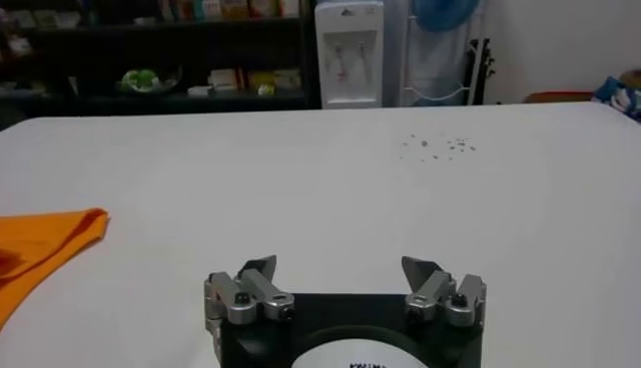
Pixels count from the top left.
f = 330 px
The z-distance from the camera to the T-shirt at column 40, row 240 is 390mm.
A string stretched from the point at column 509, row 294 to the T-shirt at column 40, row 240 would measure 515mm.
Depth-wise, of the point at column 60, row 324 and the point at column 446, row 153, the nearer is the point at column 60, row 324.
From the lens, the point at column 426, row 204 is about 404mm away.
